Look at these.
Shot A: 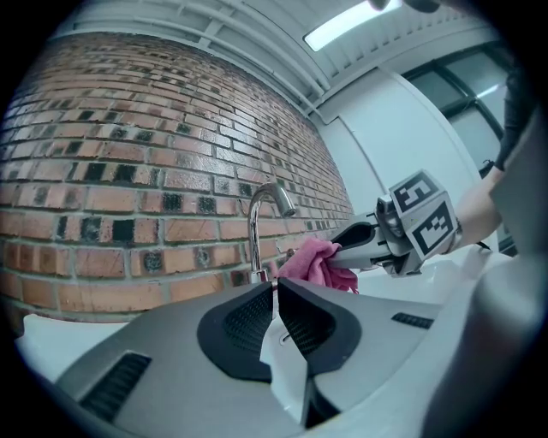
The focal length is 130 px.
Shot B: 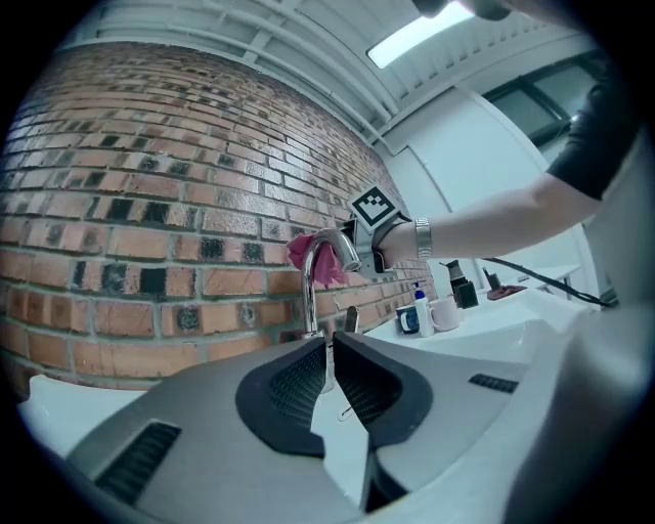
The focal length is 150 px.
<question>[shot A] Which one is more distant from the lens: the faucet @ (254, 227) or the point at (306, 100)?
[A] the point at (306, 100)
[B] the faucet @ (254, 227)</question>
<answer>A</answer>
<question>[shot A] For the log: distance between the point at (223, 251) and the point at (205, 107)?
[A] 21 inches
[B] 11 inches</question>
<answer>A</answer>
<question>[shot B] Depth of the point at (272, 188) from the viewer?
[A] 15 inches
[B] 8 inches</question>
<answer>A</answer>
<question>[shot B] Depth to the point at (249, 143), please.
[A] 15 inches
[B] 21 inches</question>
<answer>A</answer>
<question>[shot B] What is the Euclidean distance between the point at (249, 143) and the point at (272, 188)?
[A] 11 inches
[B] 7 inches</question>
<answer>B</answer>
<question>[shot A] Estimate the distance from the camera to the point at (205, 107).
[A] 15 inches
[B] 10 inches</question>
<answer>A</answer>
